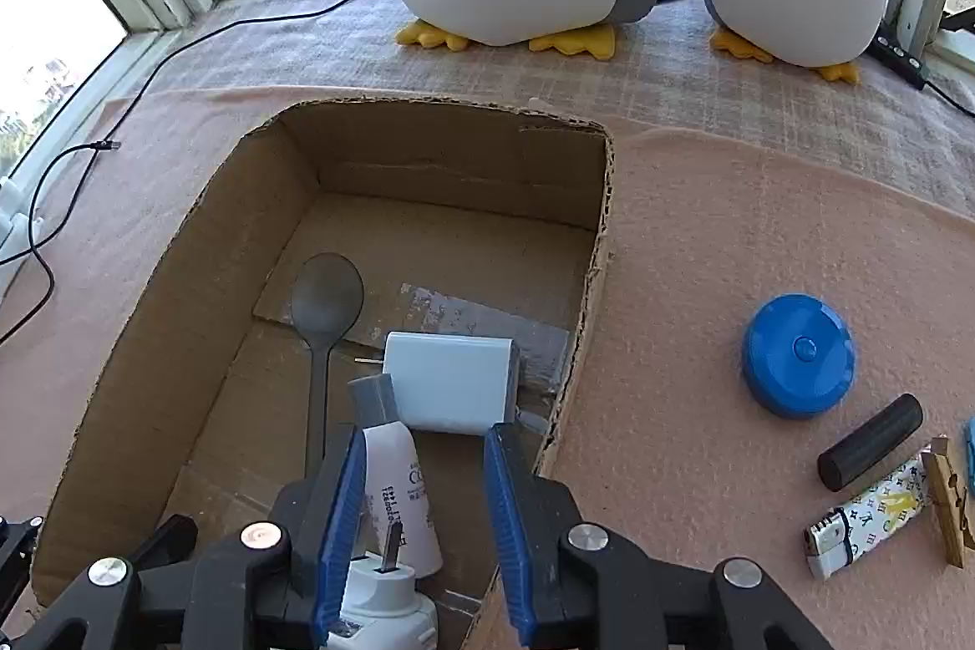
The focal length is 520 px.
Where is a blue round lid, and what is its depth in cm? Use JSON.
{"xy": [799, 360], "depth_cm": 15.7}
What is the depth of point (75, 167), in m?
0.421
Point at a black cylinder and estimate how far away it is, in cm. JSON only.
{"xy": [850, 454], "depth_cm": 13.3}
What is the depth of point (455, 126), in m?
0.202
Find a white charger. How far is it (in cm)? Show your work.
Location: (451, 383)
Edges: (446, 431), (453, 335)
Apparent span = √((453 − 446)² + (431 − 335)²) = 96 px
True span ≈ 3.4 cm
Distance from the camera = focal length × true span ÷ apparent span = 520 × 3.4 ÷ 96 = 18.4 cm
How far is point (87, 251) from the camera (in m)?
0.341
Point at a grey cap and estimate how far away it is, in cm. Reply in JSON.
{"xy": [372, 394], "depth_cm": 17.2}
